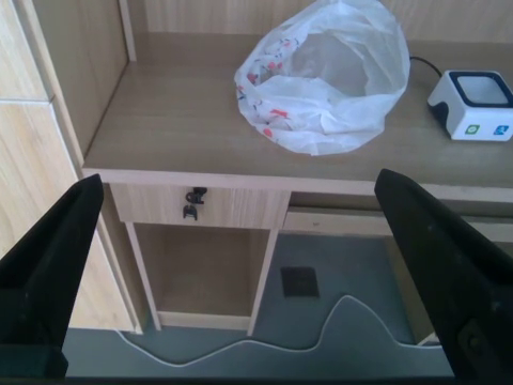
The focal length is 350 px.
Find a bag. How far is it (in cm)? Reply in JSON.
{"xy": [329, 113], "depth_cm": 49.5}
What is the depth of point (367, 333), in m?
1.02
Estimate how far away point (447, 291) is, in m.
0.09
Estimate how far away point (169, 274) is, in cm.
99.5
